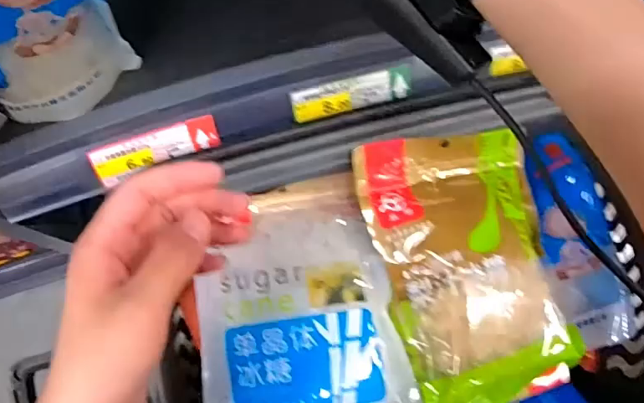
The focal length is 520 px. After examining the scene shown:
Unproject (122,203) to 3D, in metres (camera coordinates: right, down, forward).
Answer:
(-0.089, 0.000, 0.220)

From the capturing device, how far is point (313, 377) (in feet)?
1.152

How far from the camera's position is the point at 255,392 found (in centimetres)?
34.7

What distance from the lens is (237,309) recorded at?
37.3 centimetres

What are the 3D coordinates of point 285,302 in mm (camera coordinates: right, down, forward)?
(-27, 74, 372)

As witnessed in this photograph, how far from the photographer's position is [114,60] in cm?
34.4

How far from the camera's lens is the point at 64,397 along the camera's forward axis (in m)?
0.183

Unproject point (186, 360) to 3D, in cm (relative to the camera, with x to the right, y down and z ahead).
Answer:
(-11.6, 13.6, 41.9)

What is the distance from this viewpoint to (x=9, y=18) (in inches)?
10.09

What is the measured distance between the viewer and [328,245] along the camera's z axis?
0.393 meters

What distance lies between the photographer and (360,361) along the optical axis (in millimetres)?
357

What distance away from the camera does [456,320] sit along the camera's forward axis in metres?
0.380
